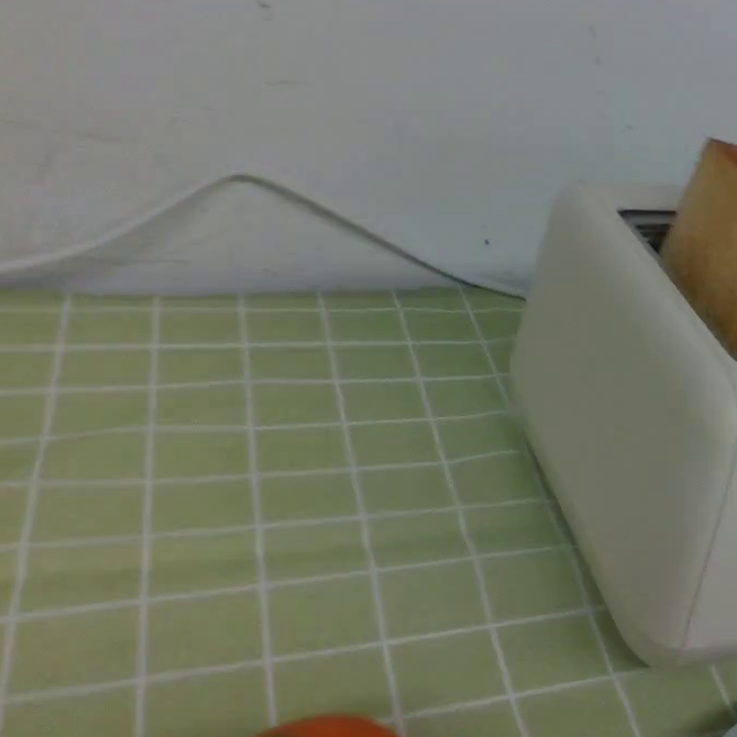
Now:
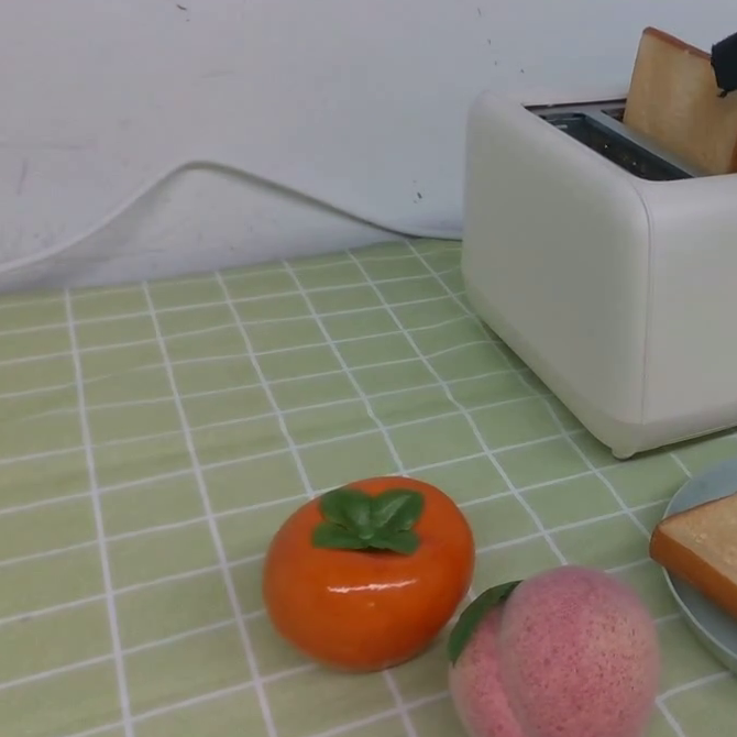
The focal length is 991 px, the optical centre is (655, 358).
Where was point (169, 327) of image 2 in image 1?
[168, 372]
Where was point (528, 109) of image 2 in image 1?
[623, 216]
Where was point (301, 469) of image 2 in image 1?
[265, 620]
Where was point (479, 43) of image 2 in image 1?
[579, 87]
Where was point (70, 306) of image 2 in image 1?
[67, 322]
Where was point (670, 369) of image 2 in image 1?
[730, 591]
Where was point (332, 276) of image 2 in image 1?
[366, 327]
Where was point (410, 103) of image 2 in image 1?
[490, 143]
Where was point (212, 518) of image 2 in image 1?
[142, 684]
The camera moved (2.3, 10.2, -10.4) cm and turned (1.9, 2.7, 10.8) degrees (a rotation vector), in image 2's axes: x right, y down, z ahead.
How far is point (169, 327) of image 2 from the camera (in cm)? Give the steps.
In image 1: (168, 372)
Lens distortion: small
With the camera's turn undone = (168, 372) rotated by (-1.9, -2.7, -10.8) degrees = (122, 503)
Disparity in y = 503 - 327 = 176 px
Pixels from centre = 503 - 358 = 145 px
Depth = (focal length * move down - pixels from centre * move ahead) / disparity = (991 * 10.2 - 145 * (-10.4)) / 176 = (10108.2 - (-1508)) / 176 = 11616.2 / 176 = 66.0 cm
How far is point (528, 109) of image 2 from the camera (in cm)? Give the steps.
In image 1: (623, 216)
Lens distortion: small
With the camera's turn undone = (623, 216) rotated by (-1.9, -2.7, -10.8) degrees = (554, 262)
Disparity in y = 262 - 109 = 153 px
Pixels from centre = 262 - 358 = -96 px
Depth = (focal length * move down - pixels from centre * move ahead) / disparity = (991 * 10.2 - (-96) * (-10.4)) / 153 = (10108.2 - 998.4) / 153 = 9109.8 / 153 = 59.5 cm
